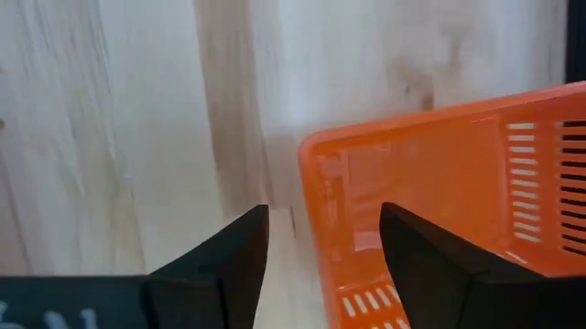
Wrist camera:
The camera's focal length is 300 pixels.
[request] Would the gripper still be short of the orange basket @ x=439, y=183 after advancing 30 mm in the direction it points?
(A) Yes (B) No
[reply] A
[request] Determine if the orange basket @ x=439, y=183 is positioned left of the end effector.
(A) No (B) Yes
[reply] A
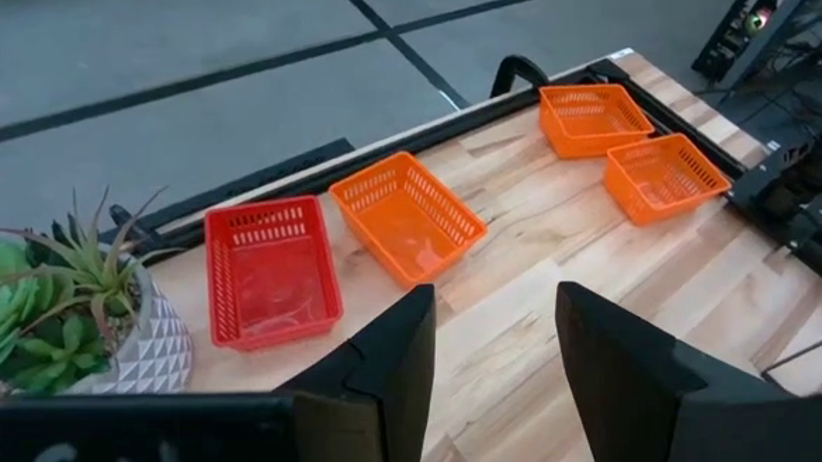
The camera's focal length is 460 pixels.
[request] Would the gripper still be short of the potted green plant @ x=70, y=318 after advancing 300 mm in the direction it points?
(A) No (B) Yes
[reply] A
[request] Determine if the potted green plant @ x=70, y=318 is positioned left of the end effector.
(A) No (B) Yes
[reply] B
